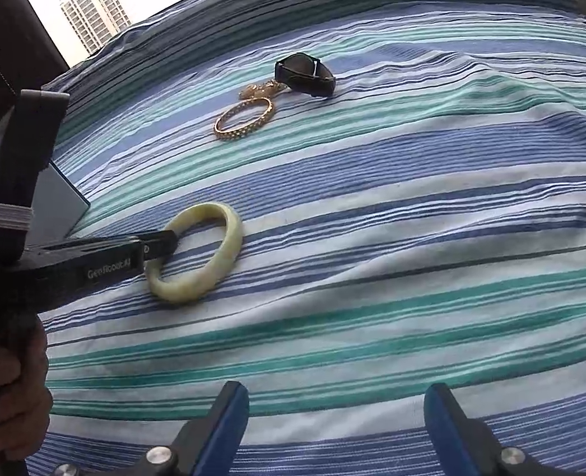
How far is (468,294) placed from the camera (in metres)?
0.150

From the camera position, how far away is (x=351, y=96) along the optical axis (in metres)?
0.304

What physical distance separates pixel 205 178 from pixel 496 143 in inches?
9.29

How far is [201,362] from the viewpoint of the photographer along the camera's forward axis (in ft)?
0.588

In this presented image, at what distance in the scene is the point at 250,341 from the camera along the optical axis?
0.578 feet

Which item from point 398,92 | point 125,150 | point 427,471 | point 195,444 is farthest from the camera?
point 125,150

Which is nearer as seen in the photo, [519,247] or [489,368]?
[489,368]

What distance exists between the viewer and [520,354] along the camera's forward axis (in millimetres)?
122

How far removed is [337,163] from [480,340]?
15.8 centimetres

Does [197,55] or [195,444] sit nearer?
[195,444]

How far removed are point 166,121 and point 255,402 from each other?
1.315 ft

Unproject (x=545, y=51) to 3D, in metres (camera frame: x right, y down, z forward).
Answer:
(0.286, -0.245, 0.285)

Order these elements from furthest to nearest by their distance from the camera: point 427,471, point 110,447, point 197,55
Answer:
point 197,55 > point 110,447 > point 427,471

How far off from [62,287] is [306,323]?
121mm

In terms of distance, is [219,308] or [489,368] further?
[219,308]

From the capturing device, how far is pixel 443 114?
24.0cm

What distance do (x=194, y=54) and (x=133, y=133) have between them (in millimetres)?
231

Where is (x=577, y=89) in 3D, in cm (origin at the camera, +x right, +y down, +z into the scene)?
(26.5, -16.3, 22.6)

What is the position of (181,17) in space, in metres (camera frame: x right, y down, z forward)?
(-0.222, -0.429, 0.536)

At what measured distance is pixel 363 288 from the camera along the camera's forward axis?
0.563 feet

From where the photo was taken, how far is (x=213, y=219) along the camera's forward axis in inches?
9.96

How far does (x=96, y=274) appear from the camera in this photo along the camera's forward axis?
0.143 metres

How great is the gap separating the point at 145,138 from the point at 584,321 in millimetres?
492
